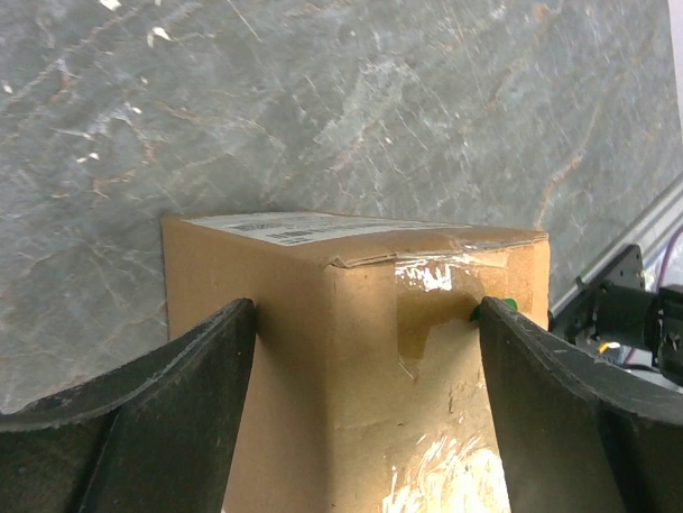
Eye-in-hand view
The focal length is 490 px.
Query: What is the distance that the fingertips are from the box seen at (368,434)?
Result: 3.8 cm
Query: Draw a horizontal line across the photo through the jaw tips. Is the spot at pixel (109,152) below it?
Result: no
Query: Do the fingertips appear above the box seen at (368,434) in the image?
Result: yes
